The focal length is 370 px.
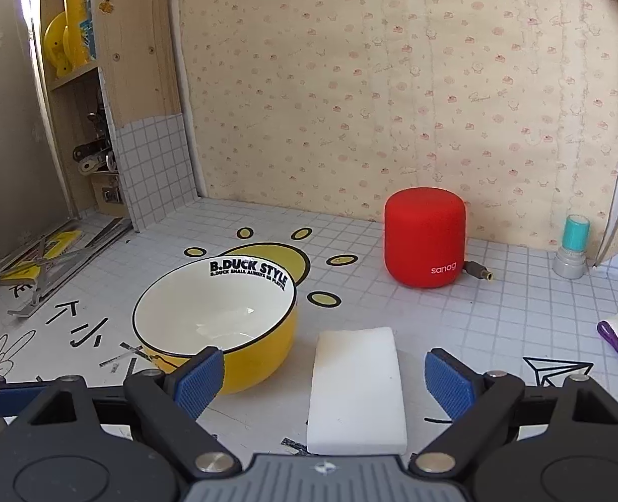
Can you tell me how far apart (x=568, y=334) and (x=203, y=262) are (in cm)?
31.6

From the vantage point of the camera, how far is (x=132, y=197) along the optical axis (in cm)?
50.4

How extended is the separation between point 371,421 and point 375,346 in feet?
0.206

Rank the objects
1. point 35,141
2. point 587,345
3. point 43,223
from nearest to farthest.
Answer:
point 587,345 < point 35,141 < point 43,223

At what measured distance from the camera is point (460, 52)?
32.9 centimetres

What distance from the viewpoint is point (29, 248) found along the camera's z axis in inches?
19.52

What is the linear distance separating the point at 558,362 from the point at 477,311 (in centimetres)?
8.9

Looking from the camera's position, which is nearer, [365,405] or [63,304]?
[365,405]

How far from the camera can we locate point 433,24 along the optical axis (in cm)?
32.4

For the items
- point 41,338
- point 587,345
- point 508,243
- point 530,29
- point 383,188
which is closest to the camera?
point 587,345

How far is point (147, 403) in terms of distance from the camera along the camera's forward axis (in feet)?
0.238

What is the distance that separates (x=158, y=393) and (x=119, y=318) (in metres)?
0.313

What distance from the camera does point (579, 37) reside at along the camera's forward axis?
0.824 feet

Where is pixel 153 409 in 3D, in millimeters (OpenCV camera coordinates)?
(-34, 33, 71)

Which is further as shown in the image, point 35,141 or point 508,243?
point 35,141

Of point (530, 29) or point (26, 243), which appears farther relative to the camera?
point (26, 243)

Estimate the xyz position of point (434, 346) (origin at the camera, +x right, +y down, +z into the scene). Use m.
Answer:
(0.099, 0.075, 0.279)

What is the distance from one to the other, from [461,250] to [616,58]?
26.3 cm

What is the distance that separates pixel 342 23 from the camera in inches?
14.46

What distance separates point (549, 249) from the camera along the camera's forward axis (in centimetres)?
37.9

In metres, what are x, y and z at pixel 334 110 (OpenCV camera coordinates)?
(0.029, -0.172, 0.436)

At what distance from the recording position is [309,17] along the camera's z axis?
38.2cm

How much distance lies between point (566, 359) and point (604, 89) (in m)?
0.264
